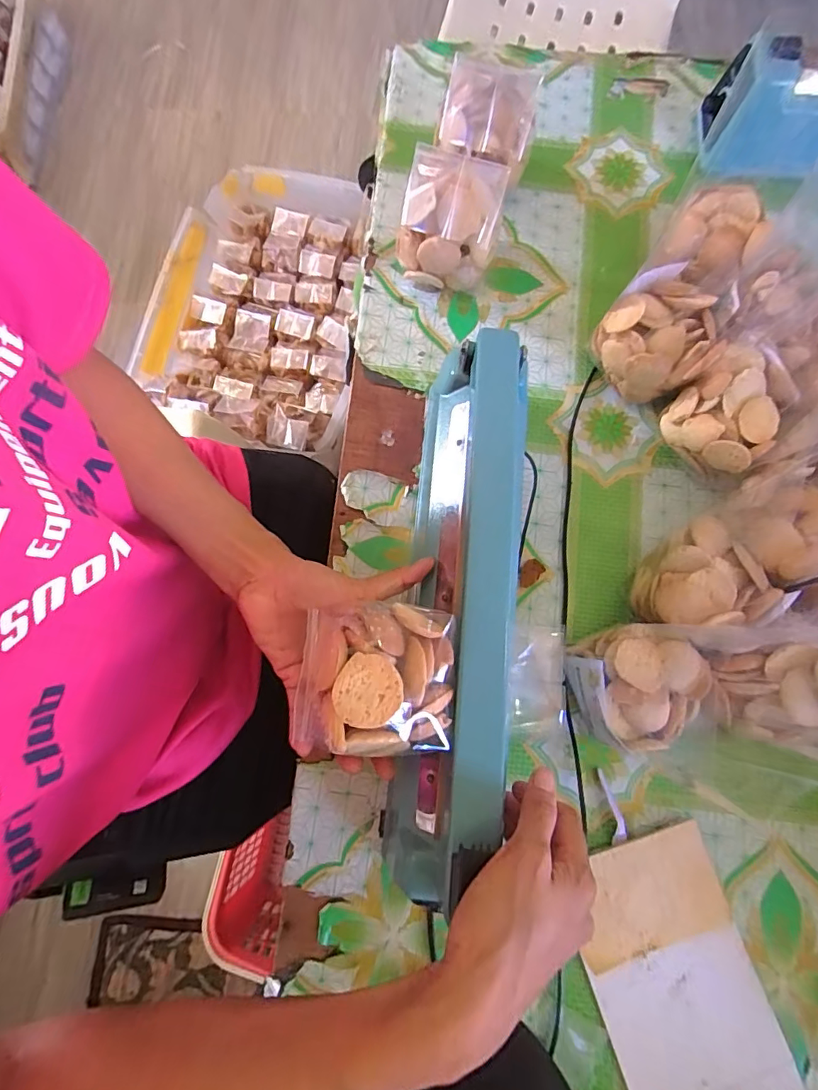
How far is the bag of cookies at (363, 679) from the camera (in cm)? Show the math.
Edges: (295, 691), (453, 691)
True size: about 8.9 cm
Apparent size = 453 - 295 = 158 px
Focal length: about 490 px
Distance = focal length * true size / apparent size = 490 * 8.9 / 158 = 27.6 cm
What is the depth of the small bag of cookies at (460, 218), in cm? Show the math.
Edges: (463, 154), (429, 288)
True size: about 12.3 cm
Apparent size = sqrt((463 - 429)^2 + (288 - 154)^2) = 138 px
Distance = focal length * true size / apparent size = 490 * 12.3 / 138 = 43.7 cm
